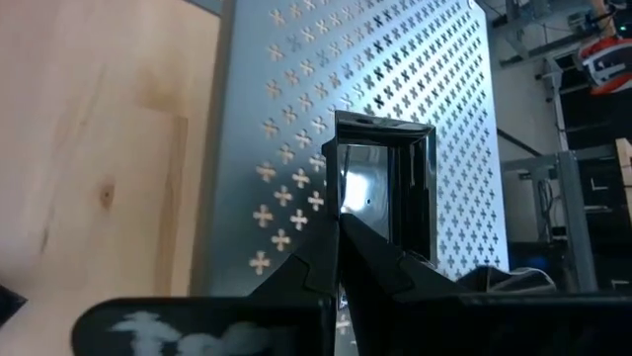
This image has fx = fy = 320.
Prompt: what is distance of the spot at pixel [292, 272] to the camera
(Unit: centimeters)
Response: About 6.6 cm from the camera.

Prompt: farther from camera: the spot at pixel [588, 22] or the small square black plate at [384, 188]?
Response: The spot at pixel [588, 22] is farther.

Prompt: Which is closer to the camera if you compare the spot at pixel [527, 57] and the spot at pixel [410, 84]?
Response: That's the spot at pixel [410, 84].

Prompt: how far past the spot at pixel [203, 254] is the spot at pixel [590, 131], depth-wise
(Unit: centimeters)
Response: The spot at pixel [590, 131] is farther by 301.4 cm.

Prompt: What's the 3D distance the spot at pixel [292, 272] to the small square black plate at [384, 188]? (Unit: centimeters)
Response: Best guess: 7.9 cm.

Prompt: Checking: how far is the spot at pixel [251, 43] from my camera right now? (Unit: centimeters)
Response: Somewhere near 12.0 cm.

